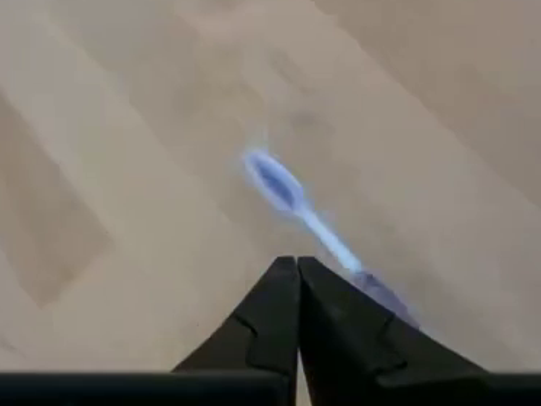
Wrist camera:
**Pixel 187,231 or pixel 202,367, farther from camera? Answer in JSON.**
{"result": "pixel 187,231"}

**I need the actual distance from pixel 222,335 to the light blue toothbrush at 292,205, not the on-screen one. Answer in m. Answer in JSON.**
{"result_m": 0.134}

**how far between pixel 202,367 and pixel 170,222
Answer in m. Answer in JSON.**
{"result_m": 0.153}

